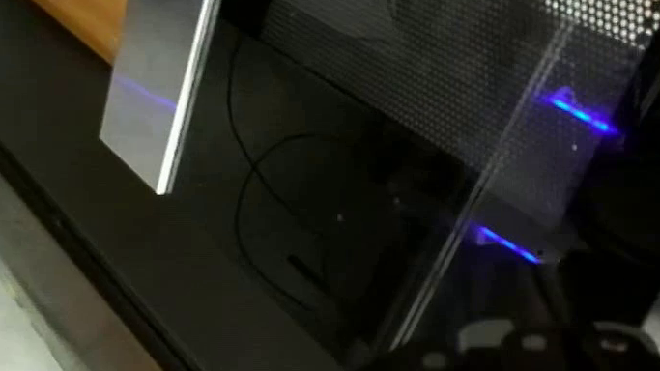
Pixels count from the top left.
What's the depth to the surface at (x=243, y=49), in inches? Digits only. 10.1
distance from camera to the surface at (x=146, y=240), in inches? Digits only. 28.2
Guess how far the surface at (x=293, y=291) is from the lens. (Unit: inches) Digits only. 9.5
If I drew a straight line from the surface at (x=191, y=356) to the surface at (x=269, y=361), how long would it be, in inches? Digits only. 2.7
